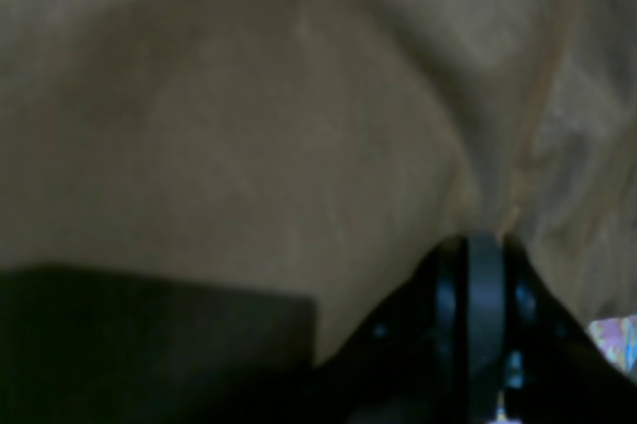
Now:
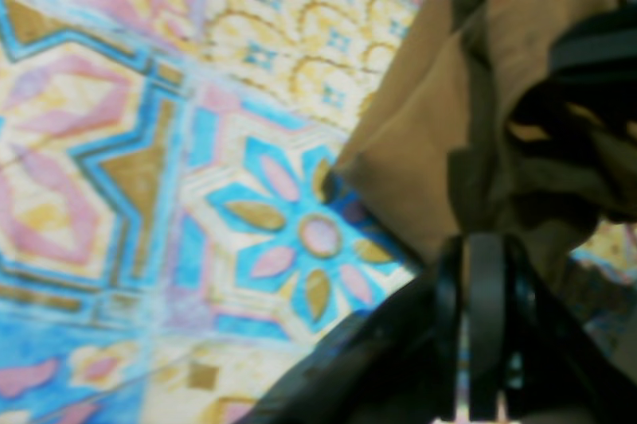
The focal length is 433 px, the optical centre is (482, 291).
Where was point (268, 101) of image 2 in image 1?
out of view
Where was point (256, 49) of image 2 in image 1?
out of view
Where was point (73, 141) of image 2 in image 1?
out of view
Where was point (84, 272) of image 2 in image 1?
out of view
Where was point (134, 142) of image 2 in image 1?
out of view
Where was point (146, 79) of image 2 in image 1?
out of view
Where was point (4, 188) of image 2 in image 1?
out of view
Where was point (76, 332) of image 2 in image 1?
out of view
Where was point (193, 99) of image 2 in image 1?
out of view
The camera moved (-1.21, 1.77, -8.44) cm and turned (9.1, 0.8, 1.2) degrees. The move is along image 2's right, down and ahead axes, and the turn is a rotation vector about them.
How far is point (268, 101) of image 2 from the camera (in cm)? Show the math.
Match in image 1: out of view, so can't triangulate
Depth by eye ~ 16.3 cm
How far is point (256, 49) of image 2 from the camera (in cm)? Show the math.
Match in image 1: out of view, so can't triangulate
Depth by eye ~ 16.3 cm
